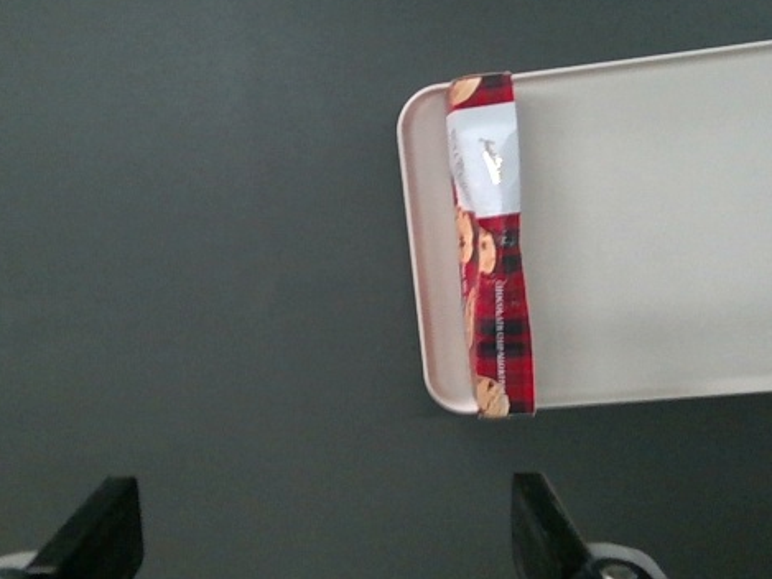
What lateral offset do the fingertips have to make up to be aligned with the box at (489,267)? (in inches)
Right by 4 inches
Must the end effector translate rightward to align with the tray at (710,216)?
Yes
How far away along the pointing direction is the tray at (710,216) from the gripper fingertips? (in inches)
About 12 inches
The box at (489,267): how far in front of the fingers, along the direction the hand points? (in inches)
About 10 inches
